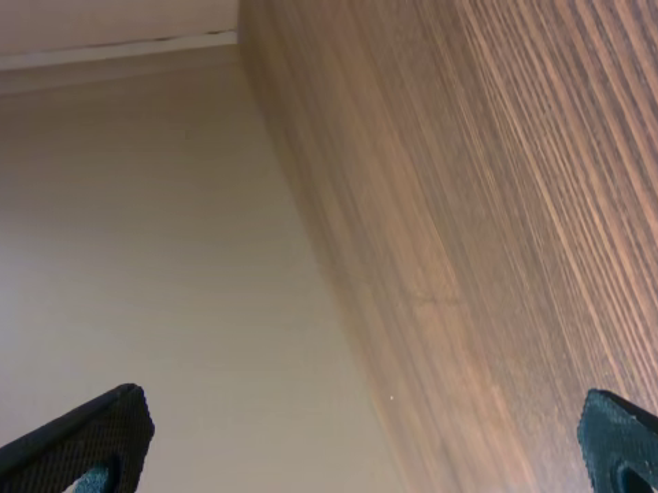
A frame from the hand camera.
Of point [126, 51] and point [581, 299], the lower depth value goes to point [581, 299].
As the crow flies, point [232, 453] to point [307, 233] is 335 millimeters.
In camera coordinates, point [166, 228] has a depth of 661 millimeters.
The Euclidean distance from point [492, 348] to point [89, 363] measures 524 millimeters.
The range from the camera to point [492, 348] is 328 millimeters.
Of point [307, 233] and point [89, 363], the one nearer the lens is point [89, 363].
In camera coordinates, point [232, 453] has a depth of 627 millimeters.
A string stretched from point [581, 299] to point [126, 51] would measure 700 millimeters.
